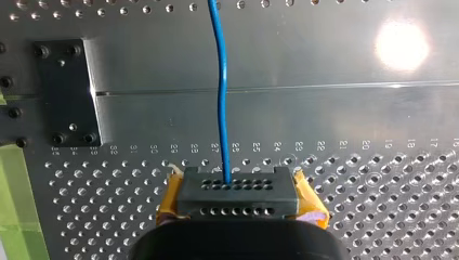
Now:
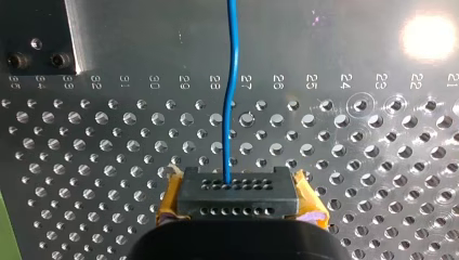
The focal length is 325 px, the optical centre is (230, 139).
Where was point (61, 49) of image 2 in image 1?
[90, 130]
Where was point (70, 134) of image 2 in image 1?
[94, 185]
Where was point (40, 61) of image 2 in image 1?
[75, 138]
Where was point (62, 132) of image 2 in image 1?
[88, 183]
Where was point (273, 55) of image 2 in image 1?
[231, 131]
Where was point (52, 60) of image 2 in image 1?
[84, 138]
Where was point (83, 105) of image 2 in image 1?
[104, 164]
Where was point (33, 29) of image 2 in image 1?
[71, 117]
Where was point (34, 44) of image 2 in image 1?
[71, 128]
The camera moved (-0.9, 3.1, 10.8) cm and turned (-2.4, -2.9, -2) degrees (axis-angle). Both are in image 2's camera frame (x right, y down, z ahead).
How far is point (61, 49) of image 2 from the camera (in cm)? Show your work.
Match in image 1: (90, 130)
Lens distortion: small
With the camera's turn undone = (90, 130) rotated by (2.4, 2.9, 2) degrees = (109, 112)
Parallax in y = 112 − 49 = 63 px
Pixels from centre = 112 − 139 = -27 px
Depth = (focal length × move down − pixels from centre × move ahead) / parallax = (325 × 3.1 − (-27) × 10.8) / 63 = (1007.5 − (-291.6)) / 63 = 1299.1 / 63 = 20.6 cm
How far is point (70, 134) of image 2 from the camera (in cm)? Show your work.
Match in image 1: (94, 185)
Lens distortion: small
With the camera's turn undone = (94, 185) rotated by (2.4, 2.9, 2) degrees = (112, 166)
Parallax in x = 112 − 70 = 42 px
Pixels from centre = 112 − 230 = -118 px
Depth = (focal length × move right − pixels from centre × move ahead) / parallax = (325 × (-0.9) − (-118) × 10.8) / 42 = (-292.5 − (-1274.4)) / 42 = 981.9 / 42 = 23.4 cm
